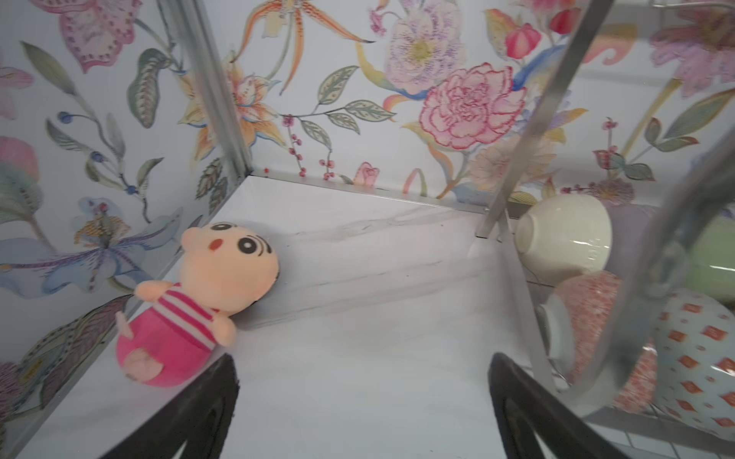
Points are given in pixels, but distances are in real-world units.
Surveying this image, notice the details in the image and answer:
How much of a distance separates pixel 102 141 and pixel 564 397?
53.7cm

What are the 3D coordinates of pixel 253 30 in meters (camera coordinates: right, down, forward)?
(-0.176, -0.286, 0.409)

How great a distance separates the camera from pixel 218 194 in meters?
0.541

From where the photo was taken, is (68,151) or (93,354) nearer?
(68,151)

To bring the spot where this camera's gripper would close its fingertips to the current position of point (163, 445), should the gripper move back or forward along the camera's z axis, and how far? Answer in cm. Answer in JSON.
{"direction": "back", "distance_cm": 3.3}

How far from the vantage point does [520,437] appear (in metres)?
0.080

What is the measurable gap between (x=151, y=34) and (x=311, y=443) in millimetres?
519

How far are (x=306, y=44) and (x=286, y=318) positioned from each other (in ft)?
1.278

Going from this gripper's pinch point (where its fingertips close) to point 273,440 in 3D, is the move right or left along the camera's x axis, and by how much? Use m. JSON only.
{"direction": "left", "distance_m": 0.088}

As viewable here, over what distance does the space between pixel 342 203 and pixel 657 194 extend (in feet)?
1.878

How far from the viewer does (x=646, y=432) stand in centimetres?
26.8

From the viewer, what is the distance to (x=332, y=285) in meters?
0.370

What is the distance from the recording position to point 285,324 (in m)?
0.329

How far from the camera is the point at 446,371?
0.300m

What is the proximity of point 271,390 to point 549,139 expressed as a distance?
0.538 meters

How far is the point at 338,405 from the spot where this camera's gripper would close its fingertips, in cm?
22.4

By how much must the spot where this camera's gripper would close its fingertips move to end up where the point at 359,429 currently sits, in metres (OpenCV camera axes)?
(-0.004, 0.145, 0.167)

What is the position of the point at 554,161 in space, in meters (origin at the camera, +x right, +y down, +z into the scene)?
(0.340, -0.103, 0.459)

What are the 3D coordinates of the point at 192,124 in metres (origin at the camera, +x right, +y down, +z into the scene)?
(-0.298, -0.159, 0.449)

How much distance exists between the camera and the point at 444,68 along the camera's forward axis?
40.0 cm

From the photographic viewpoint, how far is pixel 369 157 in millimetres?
516

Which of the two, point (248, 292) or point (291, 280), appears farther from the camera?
point (291, 280)

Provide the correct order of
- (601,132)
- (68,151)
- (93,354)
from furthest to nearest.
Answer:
(601,132) > (93,354) > (68,151)

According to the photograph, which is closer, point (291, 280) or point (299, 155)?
point (291, 280)

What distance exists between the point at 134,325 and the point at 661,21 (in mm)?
696

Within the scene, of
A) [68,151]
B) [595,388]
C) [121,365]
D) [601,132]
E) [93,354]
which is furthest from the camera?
[601,132]

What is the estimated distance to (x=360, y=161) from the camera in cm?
52.7
